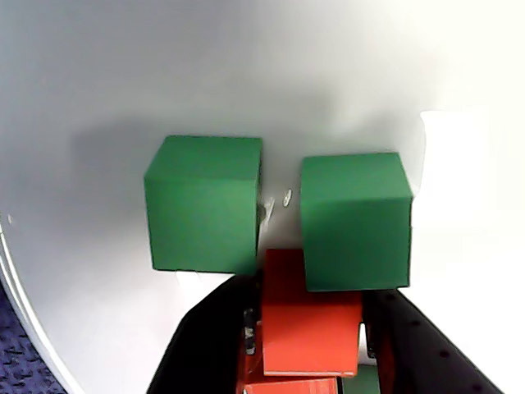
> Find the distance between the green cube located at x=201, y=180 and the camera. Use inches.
3.2
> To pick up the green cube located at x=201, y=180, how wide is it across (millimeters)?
21
